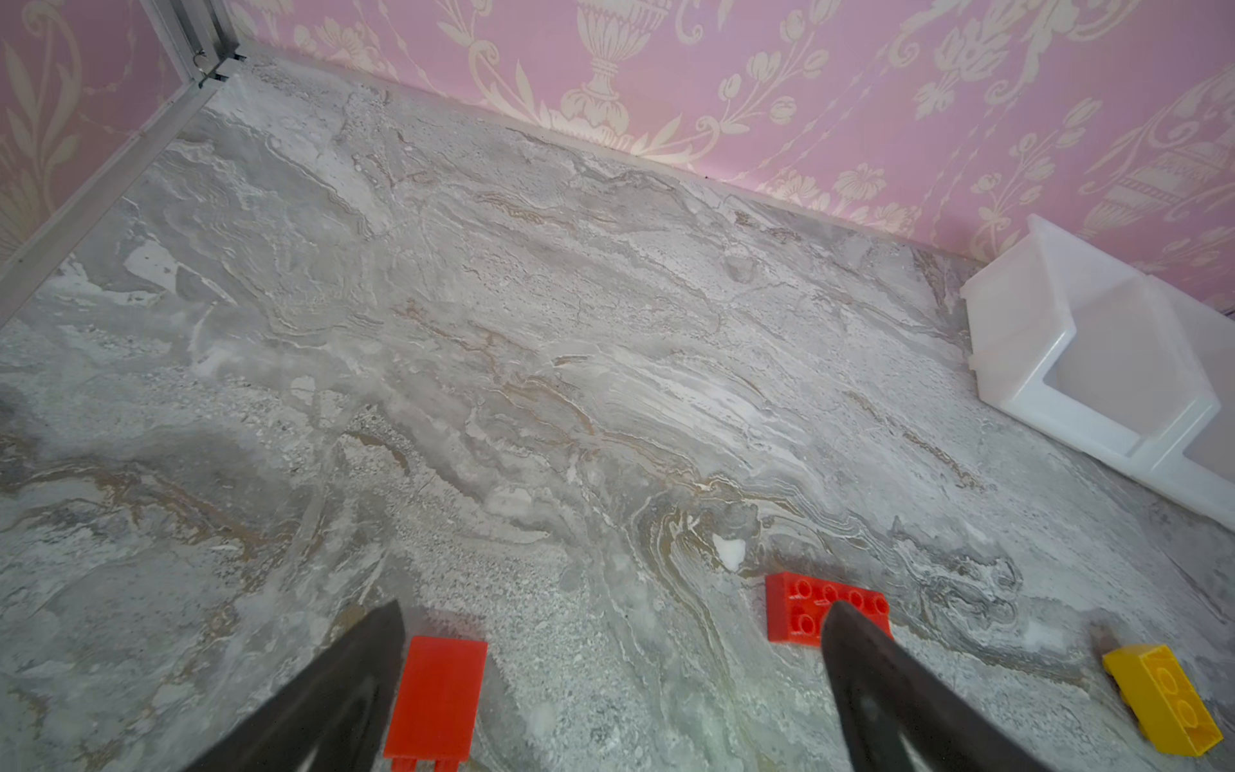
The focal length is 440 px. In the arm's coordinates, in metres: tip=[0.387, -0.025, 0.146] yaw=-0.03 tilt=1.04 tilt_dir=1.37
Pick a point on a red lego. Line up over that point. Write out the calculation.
Red lego: at (799, 596)
Where the gripper would land: (530, 648)
Gap right in the image ≈ 0.135 m
Gap up in the image ≈ 0.021 m
Image right, in the arm's axes = (cos(yaw), sin(yaw)) = (cos(-0.03), sin(-0.03)) = (1.000, -0.030)
Image up, in the arm's axes = (-sin(yaw), cos(yaw)) = (0.030, 1.000)
Move = gap right * image right + gap up * image up = 0.135 * (1.000, -0.030) + 0.021 * (0.030, 1.000) = (0.136, 0.017) m
New position = tip + move = (0.387, -0.025) + (0.136, 0.017) = (0.523, -0.008) m
Distance to move = sqrt(0.136^2 + 0.017^2) = 0.137 m
Lined up before moving (within 0.02 m)? 0.137 >= 0.02, so no
